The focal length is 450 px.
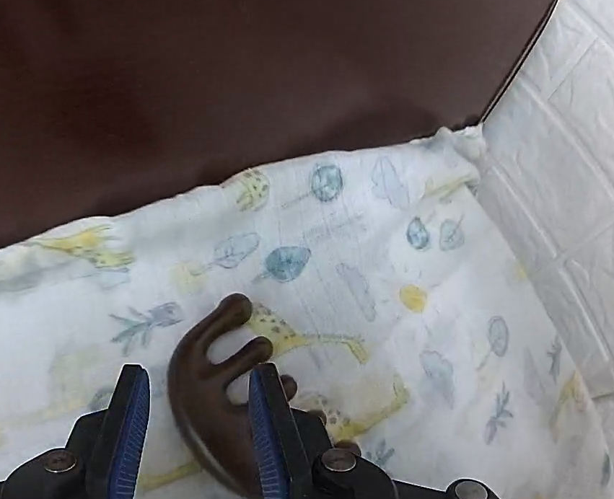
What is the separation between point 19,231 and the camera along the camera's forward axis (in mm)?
145

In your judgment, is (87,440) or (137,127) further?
(137,127)

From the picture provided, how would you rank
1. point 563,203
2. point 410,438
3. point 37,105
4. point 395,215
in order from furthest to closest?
point 563,203
point 395,215
point 410,438
point 37,105

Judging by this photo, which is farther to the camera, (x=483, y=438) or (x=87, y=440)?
(x=483, y=438)

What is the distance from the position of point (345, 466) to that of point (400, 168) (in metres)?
0.183

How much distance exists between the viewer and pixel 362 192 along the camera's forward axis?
0.748 feet

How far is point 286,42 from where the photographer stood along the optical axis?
0.486 feet

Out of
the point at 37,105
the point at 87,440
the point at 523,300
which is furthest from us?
the point at 523,300

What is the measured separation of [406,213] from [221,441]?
155mm

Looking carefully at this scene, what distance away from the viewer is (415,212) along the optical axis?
0.834 feet

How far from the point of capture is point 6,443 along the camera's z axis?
0.425 ft

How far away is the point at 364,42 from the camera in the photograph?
0.564 ft

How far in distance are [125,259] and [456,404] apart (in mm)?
177

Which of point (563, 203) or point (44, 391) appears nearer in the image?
point (44, 391)

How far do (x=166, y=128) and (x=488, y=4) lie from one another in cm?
17.8

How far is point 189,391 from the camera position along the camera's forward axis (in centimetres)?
15.9

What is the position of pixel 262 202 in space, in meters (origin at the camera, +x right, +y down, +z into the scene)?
(-0.020, -0.021, 0.204)

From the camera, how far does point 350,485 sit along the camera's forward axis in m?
0.071

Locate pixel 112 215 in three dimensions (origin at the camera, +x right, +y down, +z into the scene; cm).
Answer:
(-8.0, -1.5, 17.2)

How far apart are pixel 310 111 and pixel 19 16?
130 millimetres

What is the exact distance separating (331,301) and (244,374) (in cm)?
5.7

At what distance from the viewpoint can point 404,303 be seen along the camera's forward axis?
22.8cm

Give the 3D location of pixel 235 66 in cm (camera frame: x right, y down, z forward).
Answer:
(-2.3, -6.4, 14.5)
